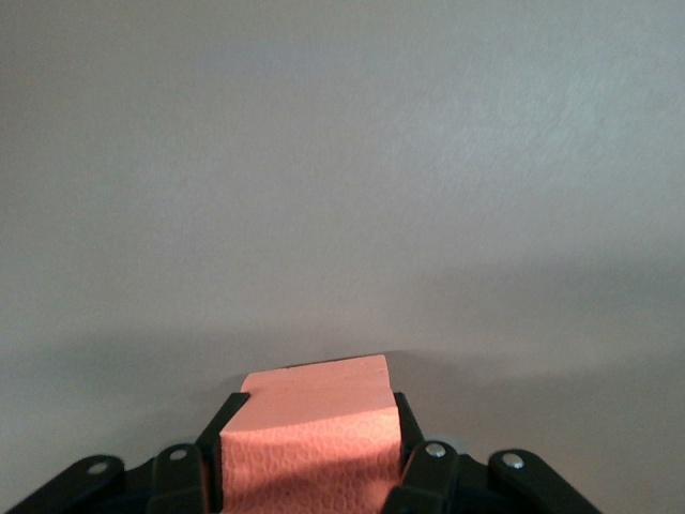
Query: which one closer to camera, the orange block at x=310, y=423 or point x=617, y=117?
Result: orange block at x=310, y=423
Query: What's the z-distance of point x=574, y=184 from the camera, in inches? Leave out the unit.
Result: 7.5
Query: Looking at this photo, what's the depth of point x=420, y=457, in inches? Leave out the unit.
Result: 4.3
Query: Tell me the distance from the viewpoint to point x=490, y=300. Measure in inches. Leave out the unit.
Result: 7.6
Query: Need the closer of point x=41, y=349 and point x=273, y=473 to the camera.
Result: point x=273, y=473
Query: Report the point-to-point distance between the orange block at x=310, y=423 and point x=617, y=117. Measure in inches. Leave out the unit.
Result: 7.4
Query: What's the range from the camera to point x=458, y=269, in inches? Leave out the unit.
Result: 7.6
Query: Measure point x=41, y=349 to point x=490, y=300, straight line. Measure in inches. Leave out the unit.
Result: 8.7
